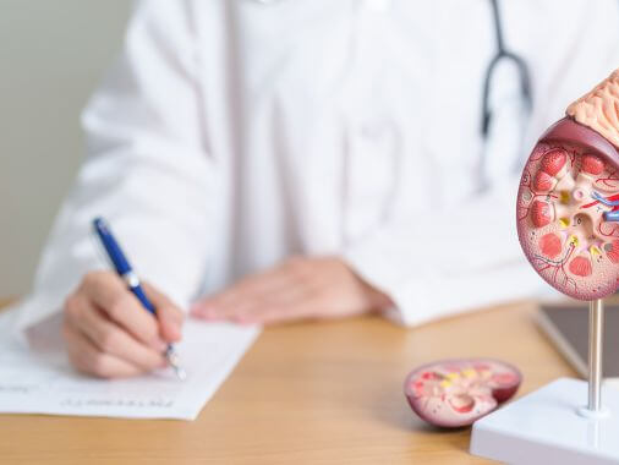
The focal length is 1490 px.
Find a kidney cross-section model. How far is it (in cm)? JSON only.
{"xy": [587, 192], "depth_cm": 91.8}
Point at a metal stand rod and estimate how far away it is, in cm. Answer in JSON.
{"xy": [595, 354], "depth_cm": 94.7}
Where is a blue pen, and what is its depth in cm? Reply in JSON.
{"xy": [132, 283], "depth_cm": 110.8}
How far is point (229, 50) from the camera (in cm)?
140.4
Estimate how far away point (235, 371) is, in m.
1.102
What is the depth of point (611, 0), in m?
1.440
